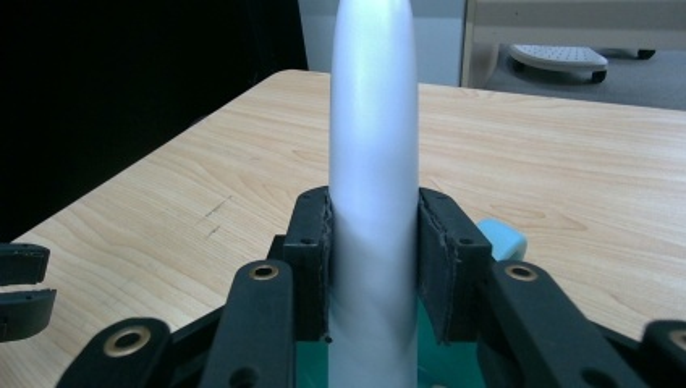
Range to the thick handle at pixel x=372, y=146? 0.088 m.
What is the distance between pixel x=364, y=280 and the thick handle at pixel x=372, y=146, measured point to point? 0.034 m.
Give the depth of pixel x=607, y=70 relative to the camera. 1.638 m.
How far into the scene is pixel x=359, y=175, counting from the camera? 0.089 m.
